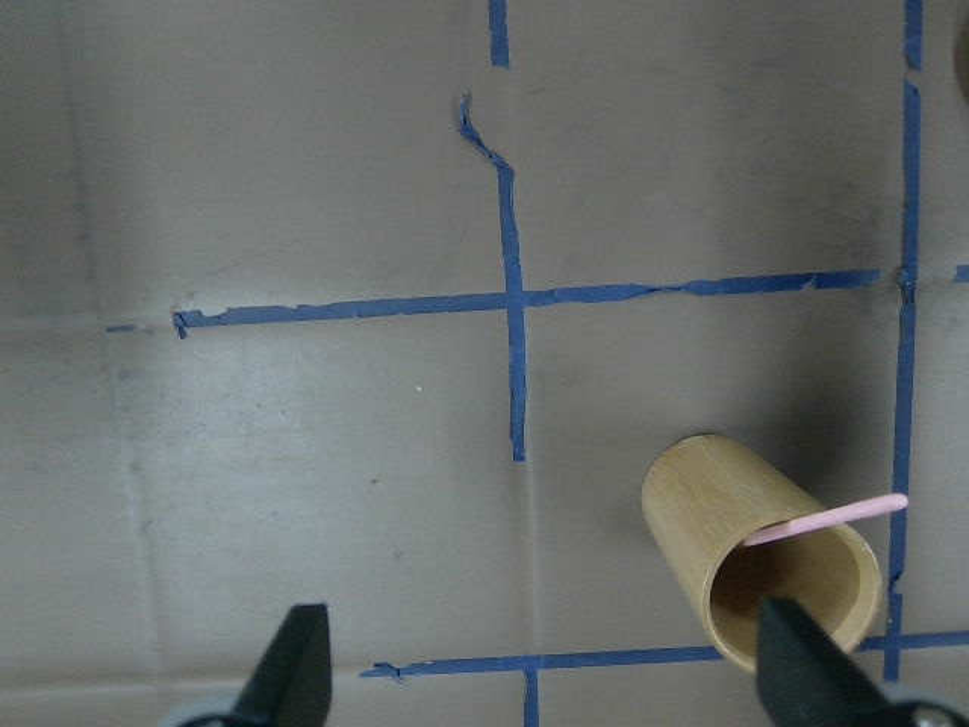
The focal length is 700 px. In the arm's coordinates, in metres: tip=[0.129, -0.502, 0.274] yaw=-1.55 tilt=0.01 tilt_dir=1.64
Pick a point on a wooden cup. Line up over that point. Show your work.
Wooden cup: pixel (712, 492)
Spot straight below the gripper: (515, 416)
Gap right in the image ≈ 0.098 m
Gap up in the image ≈ -0.027 m
Image right, in the arm's axes = (cos(yaw), sin(yaw)) = (cos(-1.55), sin(-1.55)) = (0.021, -1.000)
Image up, in the arm's axes = (-sin(yaw), cos(yaw)) = (1.000, 0.021)
Move = gap right × image right + gap up × image up = 0.098 × (0.021, -1.000) + (-0.027) × (1.000, 0.021) = (-0.025, -0.099) m
New position = tip + move = (0.129, -0.502) + (-0.025, -0.099) = (0.104, -0.601) m
Distance to move = √((-0.025)² + (-0.099)²) = 0.102 m
Lined up already (within 0.02 m)? 0.102 ≥ 0.02, so no
